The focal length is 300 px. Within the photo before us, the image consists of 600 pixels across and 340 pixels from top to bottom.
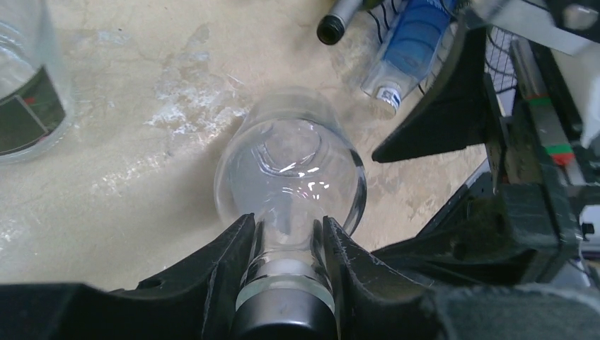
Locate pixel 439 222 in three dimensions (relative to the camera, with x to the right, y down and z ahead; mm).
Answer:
(199, 74, 449)

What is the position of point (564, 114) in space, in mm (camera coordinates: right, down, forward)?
(96, -21, 111)

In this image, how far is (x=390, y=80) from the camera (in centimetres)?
34.3

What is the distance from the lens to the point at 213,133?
28.9cm

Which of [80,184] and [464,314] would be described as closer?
[464,314]

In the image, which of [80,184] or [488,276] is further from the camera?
[80,184]

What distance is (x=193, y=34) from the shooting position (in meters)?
0.292

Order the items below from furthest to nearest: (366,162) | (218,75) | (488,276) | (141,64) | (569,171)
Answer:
(366,162), (218,75), (141,64), (488,276), (569,171)

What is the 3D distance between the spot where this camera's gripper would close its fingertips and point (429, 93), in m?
0.121

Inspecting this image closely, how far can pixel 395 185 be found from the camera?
415 mm

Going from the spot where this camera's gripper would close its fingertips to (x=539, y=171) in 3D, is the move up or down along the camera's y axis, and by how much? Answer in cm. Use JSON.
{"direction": "up", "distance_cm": 2.5}

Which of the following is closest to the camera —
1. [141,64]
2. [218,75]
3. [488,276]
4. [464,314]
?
[464,314]

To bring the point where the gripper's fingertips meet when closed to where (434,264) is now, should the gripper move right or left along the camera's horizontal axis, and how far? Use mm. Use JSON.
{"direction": "right", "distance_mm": 74}

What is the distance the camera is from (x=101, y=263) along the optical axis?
22.8 cm

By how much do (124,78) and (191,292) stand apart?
25.2 centimetres

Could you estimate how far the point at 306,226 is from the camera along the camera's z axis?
0.156 meters

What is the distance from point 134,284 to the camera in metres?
0.237

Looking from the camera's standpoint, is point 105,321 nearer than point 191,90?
Yes

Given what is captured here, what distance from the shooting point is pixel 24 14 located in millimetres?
124

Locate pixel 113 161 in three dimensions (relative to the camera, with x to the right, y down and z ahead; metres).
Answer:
(-0.153, -0.009, 0.241)

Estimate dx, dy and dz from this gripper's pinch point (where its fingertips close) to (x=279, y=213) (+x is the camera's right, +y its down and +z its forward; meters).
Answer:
(-0.005, -0.004, 0.006)

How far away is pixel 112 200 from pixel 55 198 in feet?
0.115

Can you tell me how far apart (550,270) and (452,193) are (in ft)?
1.352

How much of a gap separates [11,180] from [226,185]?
17.1cm

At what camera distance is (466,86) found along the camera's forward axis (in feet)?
0.558

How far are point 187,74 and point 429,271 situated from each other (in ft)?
0.850

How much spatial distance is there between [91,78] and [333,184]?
0.218 metres
